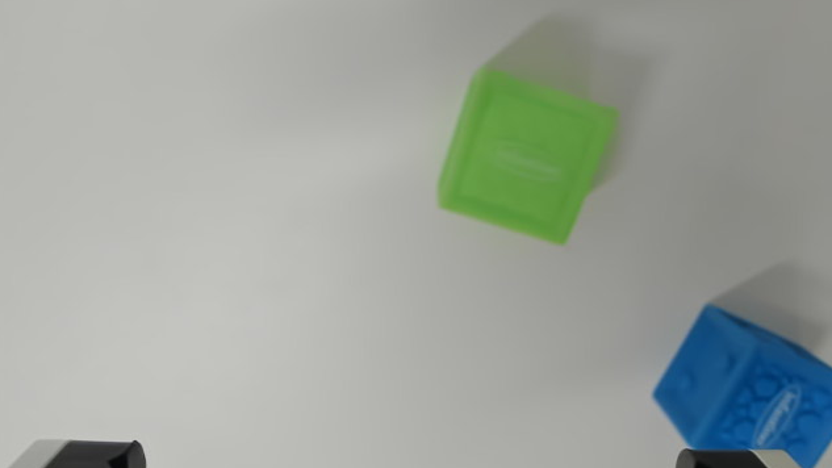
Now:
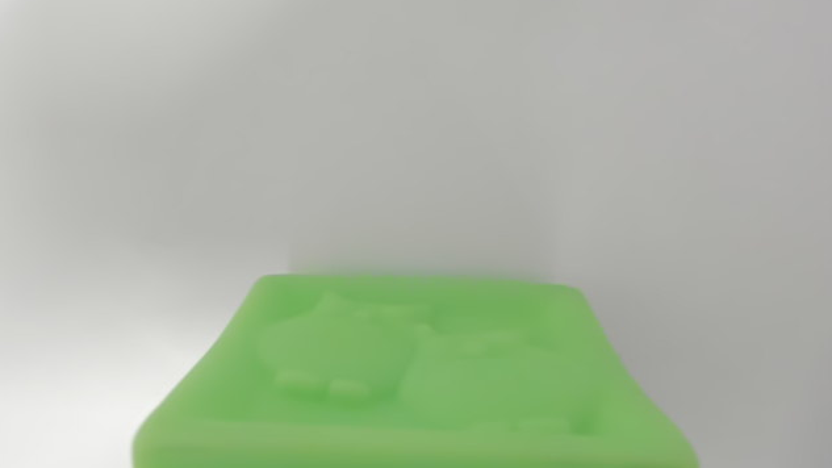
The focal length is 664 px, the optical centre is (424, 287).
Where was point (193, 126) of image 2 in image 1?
[468, 10]
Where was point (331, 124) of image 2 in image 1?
[519, 23]
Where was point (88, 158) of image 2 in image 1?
[424, 11]
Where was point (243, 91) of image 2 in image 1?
[491, 2]
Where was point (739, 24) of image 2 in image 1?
[672, 28]
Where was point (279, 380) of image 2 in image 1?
[509, 79]
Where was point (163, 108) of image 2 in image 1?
[459, 0]
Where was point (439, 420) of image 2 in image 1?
[555, 99]
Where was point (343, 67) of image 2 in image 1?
[530, 4]
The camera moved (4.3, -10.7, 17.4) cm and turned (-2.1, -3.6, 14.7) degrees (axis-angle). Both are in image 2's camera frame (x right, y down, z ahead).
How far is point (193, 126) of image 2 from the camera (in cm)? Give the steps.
Same point in image 1: (468, 10)
Lens distortion: small
Corrected for the turn = (468, 10) rotated by (2.1, 3.6, -14.7) degrees = (434, -27)
Disparity in x = 434 - 193 = 241 px
Pixels from centre = 434 - 424 = 10 px
Depth = (focal length * move right - pixels from centre * move ahead) / disparity = (664 * 4.3 - 10 * 17.4) / 241 = (2855.2 - 174) / 241 = 2681.2 / 241 = 11.1 cm
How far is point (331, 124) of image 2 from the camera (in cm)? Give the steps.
Same point in image 1: (519, 23)
Lens distortion: small
Corrected for the turn = (519, 23) rotated by (2.1, 3.6, -14.7) degrees = (488, -29)
Disparity in x = 488 - 331 = 157 px
Pixels from centre = 488 - 424 = 64 px
Depth = (focal length * move right - pixels from centre * move ahead) / disparity = (664 * 4.3 - 64 * 17.4) / 157 = (2855.2 - 1113.6) / 157 = 1741.6 / 157 = 11.1 cm
